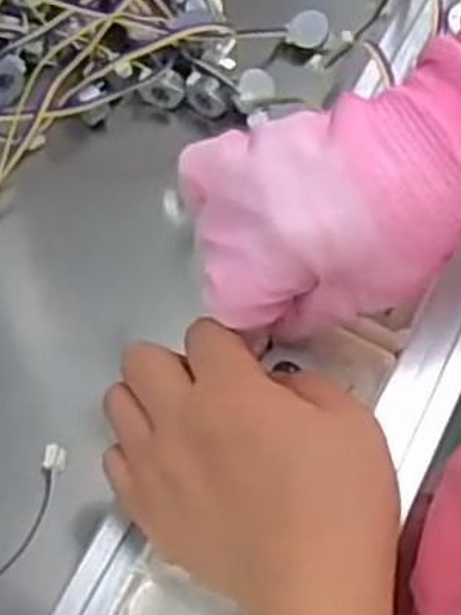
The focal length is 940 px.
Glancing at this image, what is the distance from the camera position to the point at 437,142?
0.32m

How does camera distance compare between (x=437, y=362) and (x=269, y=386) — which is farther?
(x=437, y=362)

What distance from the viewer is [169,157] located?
64.7cm

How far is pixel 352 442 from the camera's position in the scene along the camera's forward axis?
1.043 ft

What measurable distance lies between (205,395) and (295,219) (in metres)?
0.07

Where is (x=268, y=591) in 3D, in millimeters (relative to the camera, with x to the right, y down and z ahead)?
(11, 87, 288)

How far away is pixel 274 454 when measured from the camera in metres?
0.31

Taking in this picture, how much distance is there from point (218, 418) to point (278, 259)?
0.188 feet

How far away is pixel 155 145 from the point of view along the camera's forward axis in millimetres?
637

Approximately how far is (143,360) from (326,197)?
8.9 centimetres

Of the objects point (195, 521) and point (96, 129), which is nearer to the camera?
point (195, 521)

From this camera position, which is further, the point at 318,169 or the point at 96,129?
the point at 96,129

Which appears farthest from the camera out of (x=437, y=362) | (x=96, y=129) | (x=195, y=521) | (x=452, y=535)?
(x=96, y=129)

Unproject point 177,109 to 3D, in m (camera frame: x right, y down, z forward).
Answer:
(-0.035, -0.129, 0.617)

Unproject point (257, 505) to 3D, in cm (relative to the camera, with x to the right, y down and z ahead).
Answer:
(0.8, 6.3, 30.0)

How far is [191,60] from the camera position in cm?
60.0

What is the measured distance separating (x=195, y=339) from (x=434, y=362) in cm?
15.4

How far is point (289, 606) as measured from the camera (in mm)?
286

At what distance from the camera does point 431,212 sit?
32.2 cm

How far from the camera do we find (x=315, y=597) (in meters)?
0.29

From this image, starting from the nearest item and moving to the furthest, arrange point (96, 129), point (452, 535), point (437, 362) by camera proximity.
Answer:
point (452, 535) < point (437, 362) < point (96, 129)

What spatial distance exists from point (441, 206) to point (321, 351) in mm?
86
